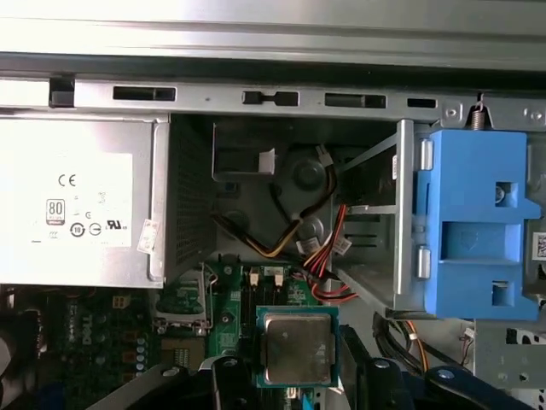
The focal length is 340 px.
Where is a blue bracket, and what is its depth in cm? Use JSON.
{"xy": [473, 201], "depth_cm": 14.4}
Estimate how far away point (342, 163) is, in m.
0.301
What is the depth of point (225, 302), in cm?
29.7
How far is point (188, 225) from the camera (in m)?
0.200
